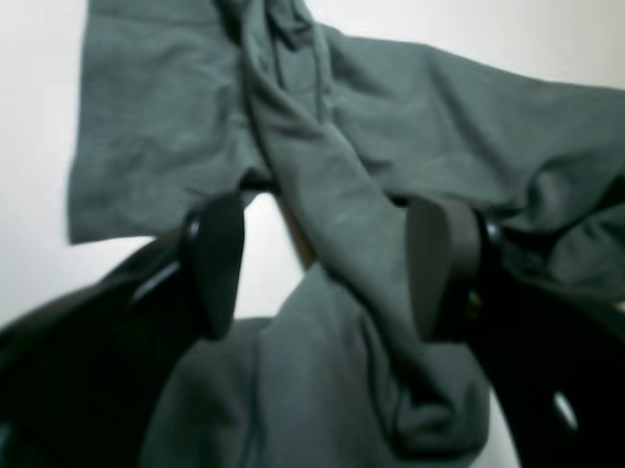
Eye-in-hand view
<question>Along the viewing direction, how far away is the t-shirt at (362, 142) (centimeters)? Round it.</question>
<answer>23</answer>
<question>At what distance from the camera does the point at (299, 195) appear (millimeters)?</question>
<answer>196</answer>
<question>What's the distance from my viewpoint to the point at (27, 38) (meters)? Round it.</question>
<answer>0.19</answer>
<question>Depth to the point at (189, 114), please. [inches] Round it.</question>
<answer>8</answer>
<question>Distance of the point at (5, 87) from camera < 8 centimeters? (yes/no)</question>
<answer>No</answer>
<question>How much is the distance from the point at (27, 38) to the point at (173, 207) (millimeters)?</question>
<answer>115</answer>
